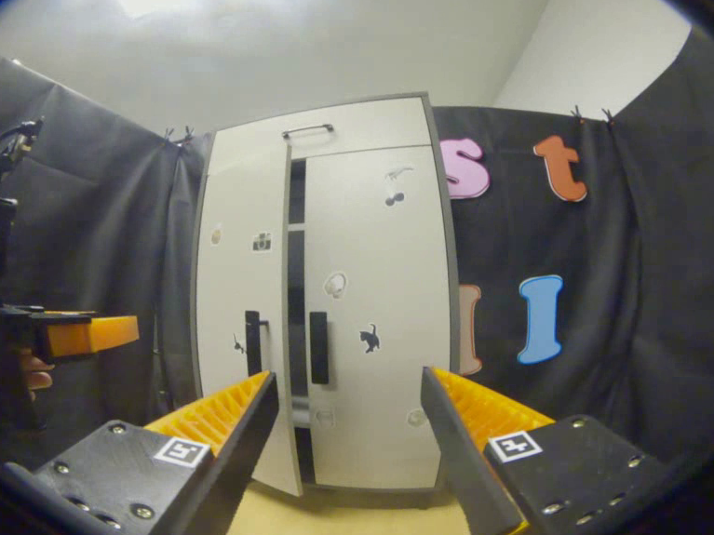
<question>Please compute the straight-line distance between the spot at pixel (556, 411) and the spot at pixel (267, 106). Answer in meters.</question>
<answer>Around 2.715 m</answer>
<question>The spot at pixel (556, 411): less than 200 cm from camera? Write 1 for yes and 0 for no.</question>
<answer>1</answer>
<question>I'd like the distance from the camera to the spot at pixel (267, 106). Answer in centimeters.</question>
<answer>Around 193.9 cm</answer>
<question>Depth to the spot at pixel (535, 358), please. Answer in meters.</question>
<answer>Around 0.791 m</answer>
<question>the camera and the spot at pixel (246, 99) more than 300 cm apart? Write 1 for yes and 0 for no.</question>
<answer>0</answer>
